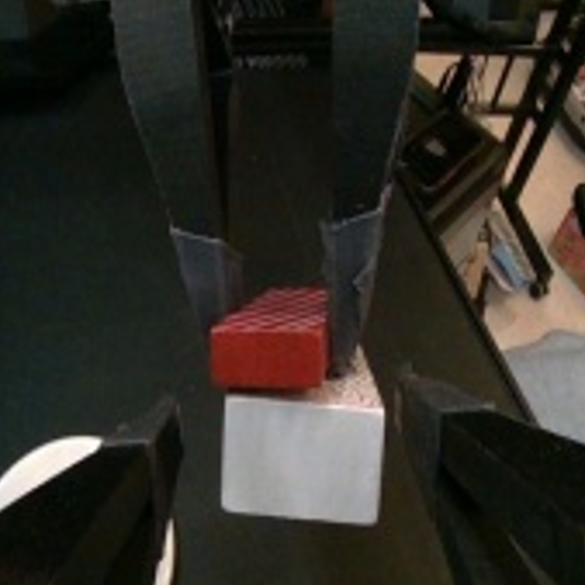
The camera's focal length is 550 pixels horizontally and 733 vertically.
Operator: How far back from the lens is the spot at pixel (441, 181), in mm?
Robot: 815 millimetres
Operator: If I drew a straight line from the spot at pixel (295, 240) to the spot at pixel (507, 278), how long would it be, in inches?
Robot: 50.4 inches
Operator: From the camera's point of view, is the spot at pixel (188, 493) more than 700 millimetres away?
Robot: no
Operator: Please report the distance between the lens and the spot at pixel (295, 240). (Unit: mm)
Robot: 433 millimetres
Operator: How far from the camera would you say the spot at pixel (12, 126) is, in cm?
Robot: 43.5 centimetres
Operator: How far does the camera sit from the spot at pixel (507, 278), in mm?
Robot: 1558 millimetres
